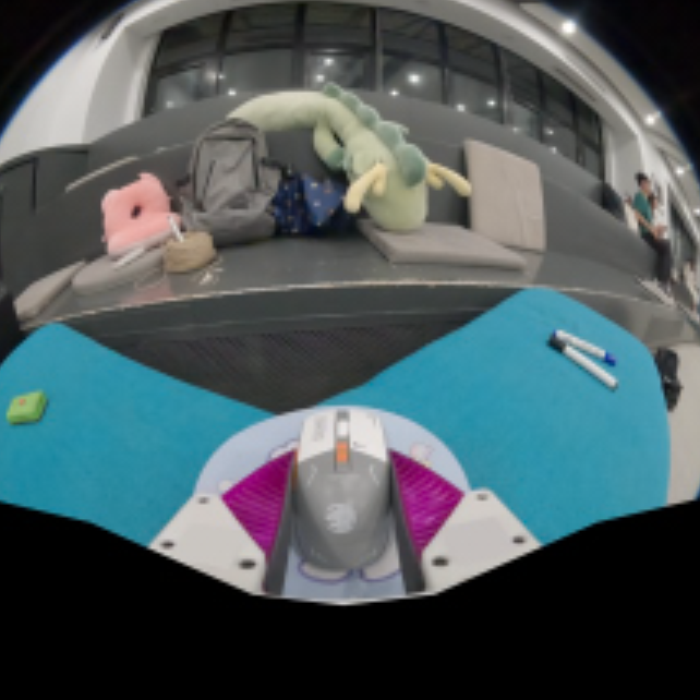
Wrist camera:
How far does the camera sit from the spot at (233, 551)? 6.7 cm
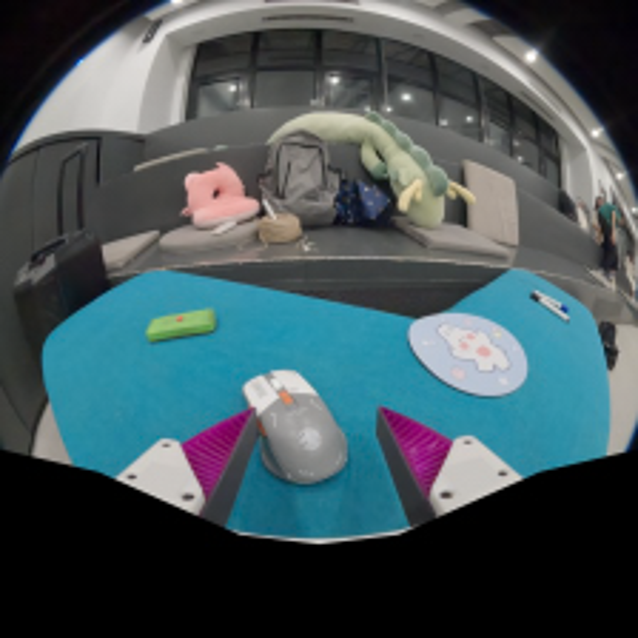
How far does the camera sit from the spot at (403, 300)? 73.6 cm
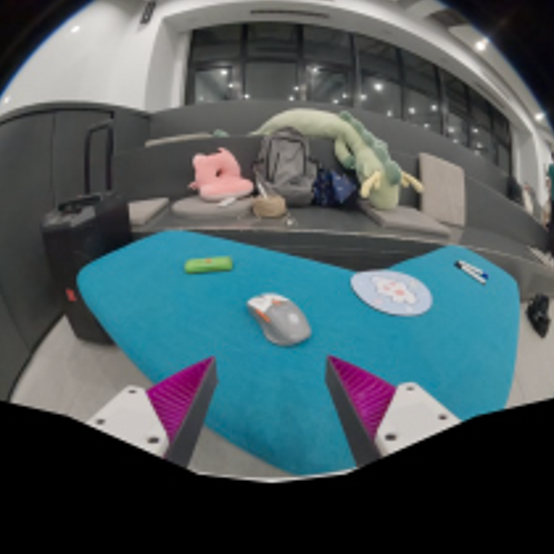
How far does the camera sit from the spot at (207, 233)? 83.5 cm
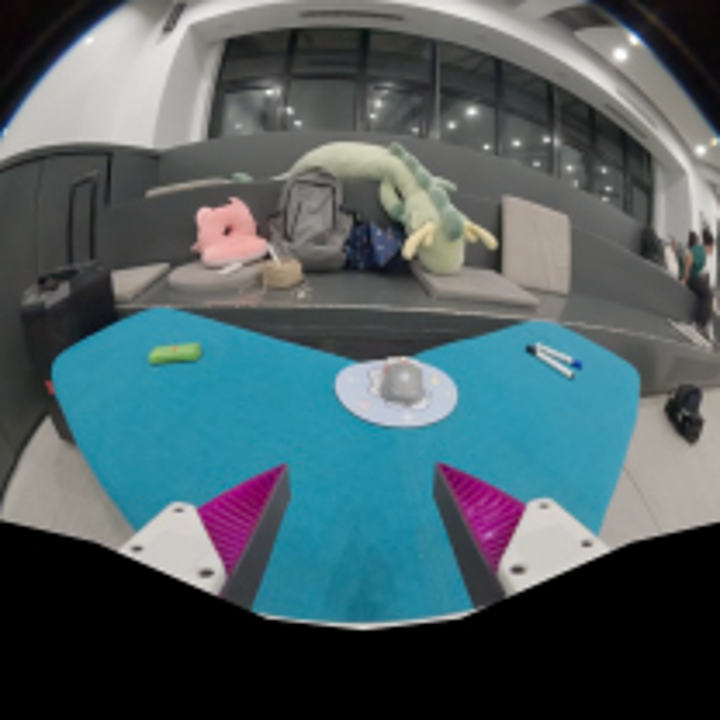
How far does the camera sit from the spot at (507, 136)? 215.7 cm
